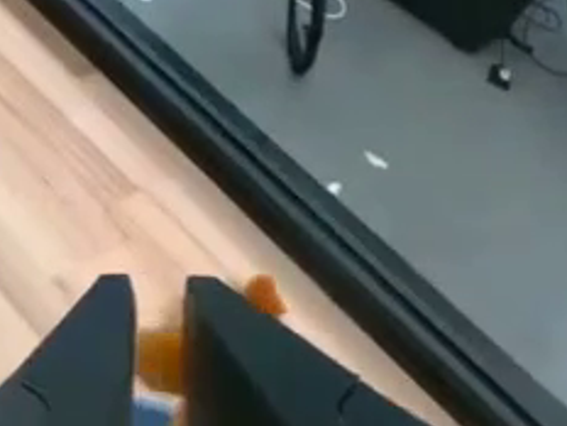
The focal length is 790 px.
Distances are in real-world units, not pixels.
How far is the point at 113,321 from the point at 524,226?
6.587 ft

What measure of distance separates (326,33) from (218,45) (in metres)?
0.359

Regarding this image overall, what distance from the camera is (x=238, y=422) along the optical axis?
0.262ft

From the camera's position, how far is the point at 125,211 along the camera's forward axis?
1.193 ft

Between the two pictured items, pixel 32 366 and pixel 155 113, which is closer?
pixel 32 366

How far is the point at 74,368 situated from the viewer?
74 mm

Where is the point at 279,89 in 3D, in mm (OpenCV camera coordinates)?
(-18, -305, 2017)

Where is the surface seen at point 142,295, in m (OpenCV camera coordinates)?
(-0.060, 0.035, 0.336)

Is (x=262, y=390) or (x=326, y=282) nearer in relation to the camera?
(x=262, y=390)

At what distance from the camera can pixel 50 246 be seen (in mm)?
331

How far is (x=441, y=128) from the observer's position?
216.5 centimetres

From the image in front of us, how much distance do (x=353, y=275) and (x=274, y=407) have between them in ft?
0.998

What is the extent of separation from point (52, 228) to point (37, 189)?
2.3cm

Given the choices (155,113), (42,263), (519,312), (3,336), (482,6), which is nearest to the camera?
(3,336)

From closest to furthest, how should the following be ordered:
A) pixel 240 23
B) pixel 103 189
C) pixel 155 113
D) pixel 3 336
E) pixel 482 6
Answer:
pixel 3 336 < pixel 103 189 < pixel 155 113 < pixel 240 23 < pixel 482 6

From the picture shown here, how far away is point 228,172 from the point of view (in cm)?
39.4

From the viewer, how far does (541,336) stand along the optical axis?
1.783 meters

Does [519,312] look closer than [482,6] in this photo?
Yes

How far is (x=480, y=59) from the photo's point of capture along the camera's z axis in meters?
2.488

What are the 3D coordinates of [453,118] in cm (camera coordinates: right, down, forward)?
(42.2, -24.4, 222.1)

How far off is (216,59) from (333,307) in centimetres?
168.4

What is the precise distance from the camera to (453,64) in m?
2.409

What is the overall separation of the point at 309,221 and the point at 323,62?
183.5 centimetres
